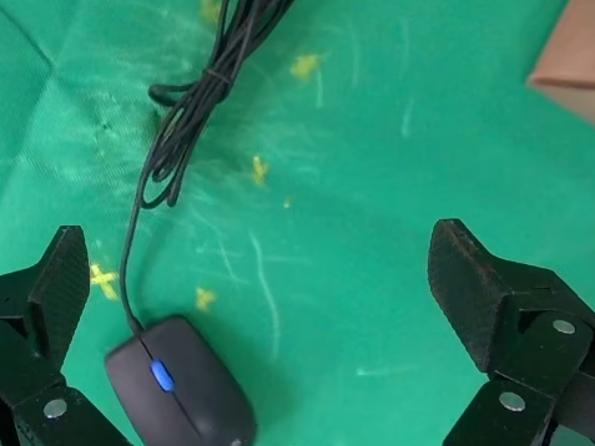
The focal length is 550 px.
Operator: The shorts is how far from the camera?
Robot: This photo doesn't show any shorts.
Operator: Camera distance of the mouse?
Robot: 30.2 centimetres.
